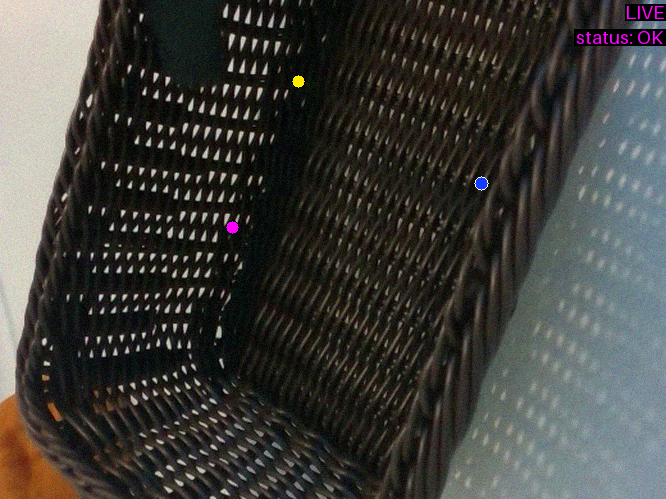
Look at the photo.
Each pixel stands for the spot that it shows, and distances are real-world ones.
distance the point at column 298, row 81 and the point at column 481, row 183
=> roughly 4.4 inches
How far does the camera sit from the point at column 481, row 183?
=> roughly 10.8 inches
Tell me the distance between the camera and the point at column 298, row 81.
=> roughly 13.0 inches
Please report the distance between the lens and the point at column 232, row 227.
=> roughly 13.2 inches
